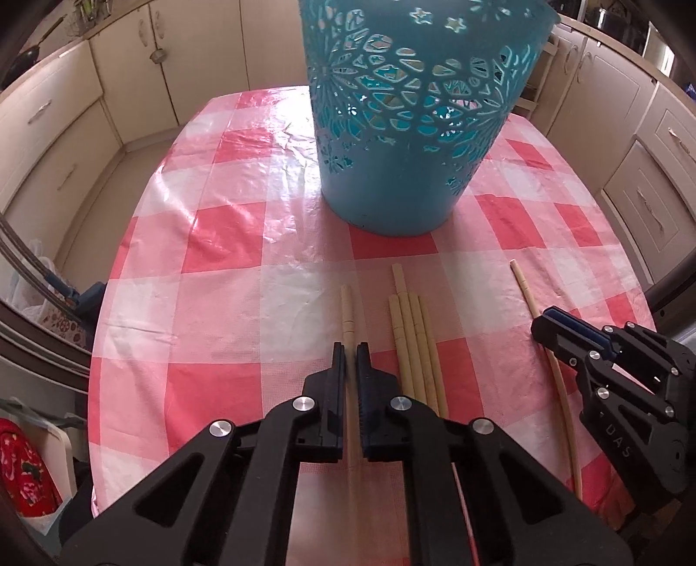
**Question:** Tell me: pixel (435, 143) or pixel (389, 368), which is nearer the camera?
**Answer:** Pixel (435, 143)

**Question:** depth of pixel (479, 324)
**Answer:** 5.5 inches

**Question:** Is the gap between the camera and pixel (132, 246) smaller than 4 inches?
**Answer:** No

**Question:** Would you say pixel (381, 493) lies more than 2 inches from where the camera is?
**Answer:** Yes

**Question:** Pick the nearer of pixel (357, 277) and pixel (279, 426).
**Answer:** Pixel (279, 426)

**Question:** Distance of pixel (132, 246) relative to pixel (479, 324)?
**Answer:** 9.5 inches

